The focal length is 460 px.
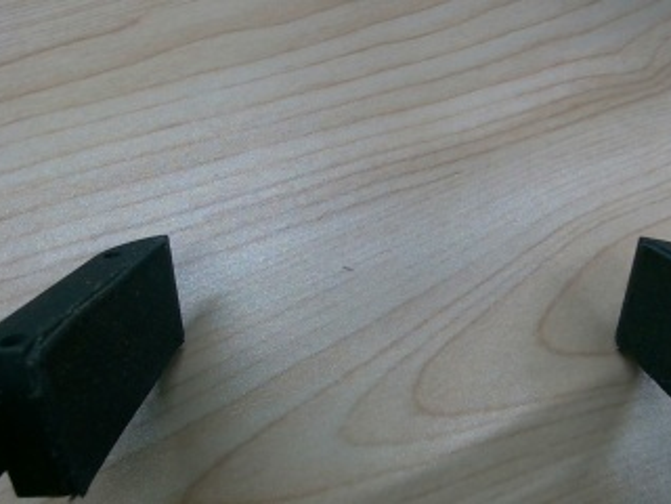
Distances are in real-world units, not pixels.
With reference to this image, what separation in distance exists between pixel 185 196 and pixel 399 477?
0.258 feet

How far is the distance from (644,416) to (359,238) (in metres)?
0.069

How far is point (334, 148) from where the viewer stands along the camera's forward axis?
0.116 m

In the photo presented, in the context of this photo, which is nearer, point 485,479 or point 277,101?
point 485,479

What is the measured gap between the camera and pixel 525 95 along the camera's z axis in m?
0.120

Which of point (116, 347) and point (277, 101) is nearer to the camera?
point (116, 347)

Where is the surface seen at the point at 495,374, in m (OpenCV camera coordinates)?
(0.033, 0.025, 0.091)

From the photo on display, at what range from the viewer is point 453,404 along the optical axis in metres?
0.089

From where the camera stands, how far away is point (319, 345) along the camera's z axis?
95 mm

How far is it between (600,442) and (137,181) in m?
0.117

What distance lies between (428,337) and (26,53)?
0.136m

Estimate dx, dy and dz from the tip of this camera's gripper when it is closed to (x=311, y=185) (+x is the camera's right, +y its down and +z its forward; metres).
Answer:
(-0.022, -0.018, 0.001)

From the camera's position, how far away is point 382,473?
8.5 centimetres

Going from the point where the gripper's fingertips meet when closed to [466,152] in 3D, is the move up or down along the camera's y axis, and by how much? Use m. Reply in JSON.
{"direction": "up", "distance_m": 0.027}

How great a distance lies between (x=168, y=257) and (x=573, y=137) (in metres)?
0.101

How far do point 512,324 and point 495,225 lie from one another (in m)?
0.024

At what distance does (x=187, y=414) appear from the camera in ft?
0.299

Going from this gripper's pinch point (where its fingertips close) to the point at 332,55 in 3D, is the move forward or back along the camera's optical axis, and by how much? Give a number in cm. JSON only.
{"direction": "forward", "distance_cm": 1.8}

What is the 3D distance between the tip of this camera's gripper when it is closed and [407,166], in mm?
23

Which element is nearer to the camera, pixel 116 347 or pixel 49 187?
pixel 116 347

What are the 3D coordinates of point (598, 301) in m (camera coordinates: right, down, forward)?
(0.058, 0.011, 0.096)

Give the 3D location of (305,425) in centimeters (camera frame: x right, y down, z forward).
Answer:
(-0.6, 3.4, 8.9)

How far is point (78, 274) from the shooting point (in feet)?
0.232

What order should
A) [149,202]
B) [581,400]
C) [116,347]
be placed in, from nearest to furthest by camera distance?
[116,347], [581,400], [149,202]

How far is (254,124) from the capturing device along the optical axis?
120 mm

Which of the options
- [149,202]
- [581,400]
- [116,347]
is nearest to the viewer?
[116,347]

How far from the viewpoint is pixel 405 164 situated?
0.370 ft
